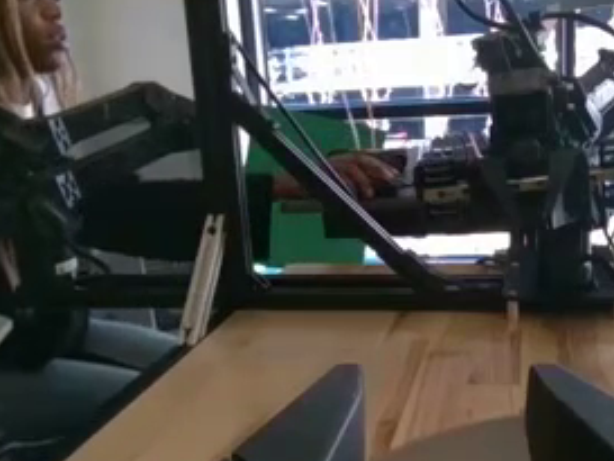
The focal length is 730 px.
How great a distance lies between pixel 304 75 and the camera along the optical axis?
11.847 feet

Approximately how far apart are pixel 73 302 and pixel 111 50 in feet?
9.22

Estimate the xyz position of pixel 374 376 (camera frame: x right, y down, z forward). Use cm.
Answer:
(5.8, 12.5, 61.3)

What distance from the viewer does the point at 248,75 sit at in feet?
2.68

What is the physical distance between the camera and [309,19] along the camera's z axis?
356.1 centimetres

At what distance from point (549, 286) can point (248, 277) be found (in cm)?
32.8

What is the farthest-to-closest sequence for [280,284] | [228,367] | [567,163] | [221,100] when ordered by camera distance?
[280,284]
[221,100]
[228,367]
[567,163]

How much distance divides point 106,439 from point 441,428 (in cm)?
24.6

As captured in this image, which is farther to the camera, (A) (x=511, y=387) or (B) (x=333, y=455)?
(A) (x=511, y=387)

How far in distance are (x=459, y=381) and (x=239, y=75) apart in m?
0.40

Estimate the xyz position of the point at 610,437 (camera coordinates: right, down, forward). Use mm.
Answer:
(32, 22, 74)

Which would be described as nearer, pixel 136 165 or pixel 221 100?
pixel 221 100

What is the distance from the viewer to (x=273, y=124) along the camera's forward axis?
0.78 meters

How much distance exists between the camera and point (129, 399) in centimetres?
61.7

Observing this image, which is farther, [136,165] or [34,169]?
[136,165]

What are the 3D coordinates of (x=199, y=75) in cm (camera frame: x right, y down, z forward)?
(-10.9, -16.0, 78.3)

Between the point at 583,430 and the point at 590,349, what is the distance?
0.59 metres

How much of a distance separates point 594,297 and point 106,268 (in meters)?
0.61

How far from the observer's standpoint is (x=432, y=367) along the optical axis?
2.026 feet

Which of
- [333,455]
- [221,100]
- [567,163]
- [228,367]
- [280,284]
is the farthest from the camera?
[280,284]

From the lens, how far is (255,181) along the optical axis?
0.89m

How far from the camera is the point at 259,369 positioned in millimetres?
654

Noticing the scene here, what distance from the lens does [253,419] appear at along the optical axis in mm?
556
